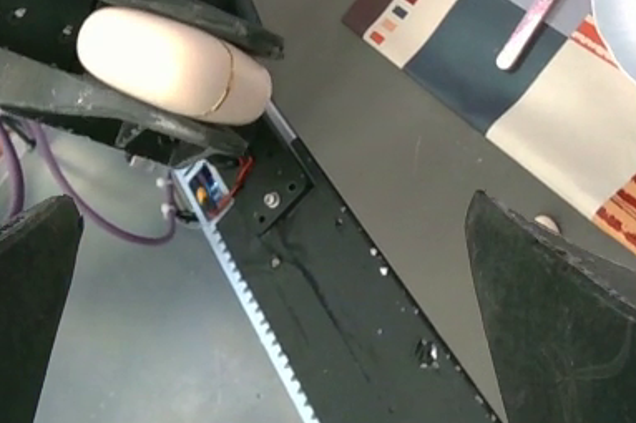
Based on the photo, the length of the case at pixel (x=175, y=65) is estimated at 0.06 m.
